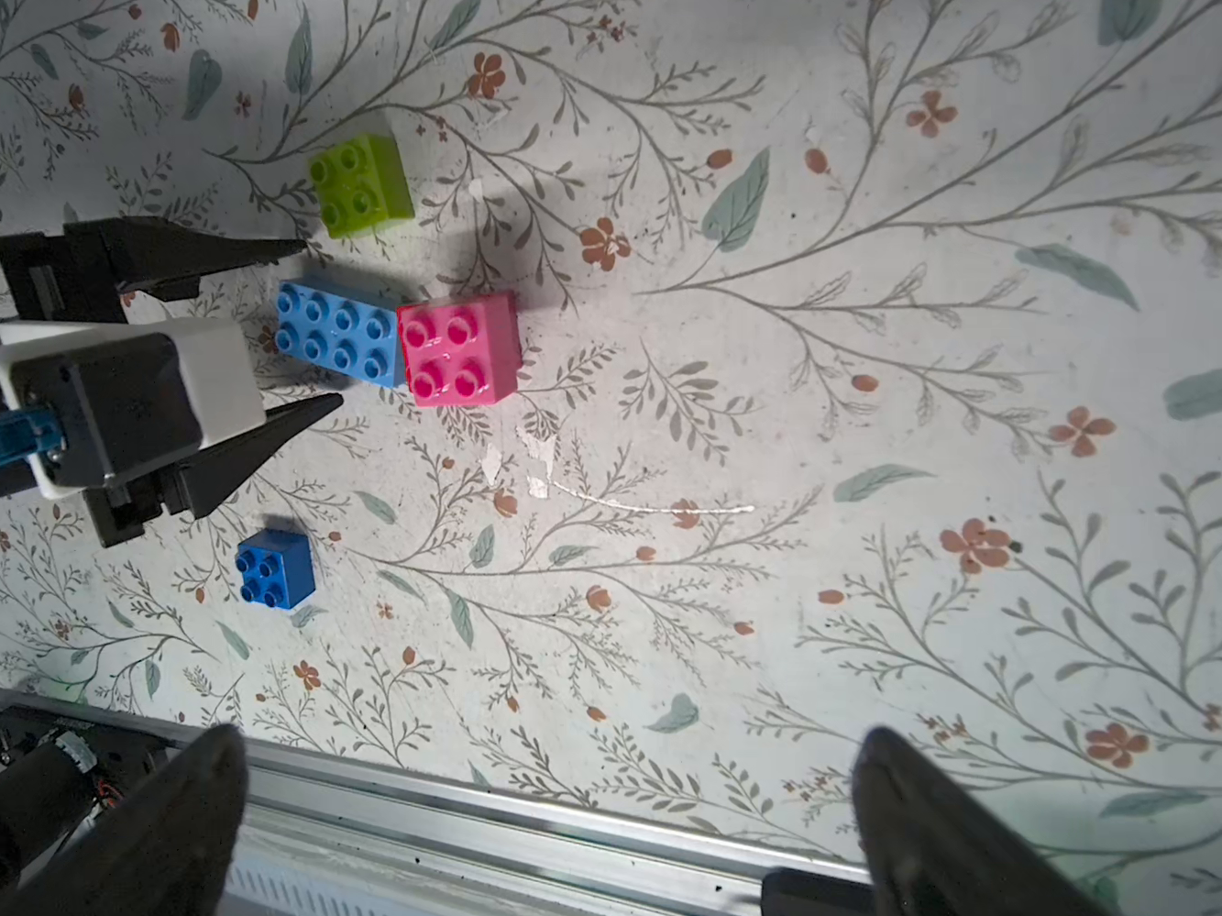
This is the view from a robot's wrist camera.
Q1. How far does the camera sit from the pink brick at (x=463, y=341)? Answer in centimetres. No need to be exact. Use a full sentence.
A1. In this image, the depth of the pink brick at (x=463, y=341) is roughly 21cm.

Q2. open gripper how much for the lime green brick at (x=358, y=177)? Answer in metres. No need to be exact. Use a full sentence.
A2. A grasp on the lime green brick at (x=358, y=177) requires a jaw opening of about 0.04m.

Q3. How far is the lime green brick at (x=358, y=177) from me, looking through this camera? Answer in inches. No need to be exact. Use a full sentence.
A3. Measured from the camera, the lime green brick at (x=358, y=177) is 10in away.

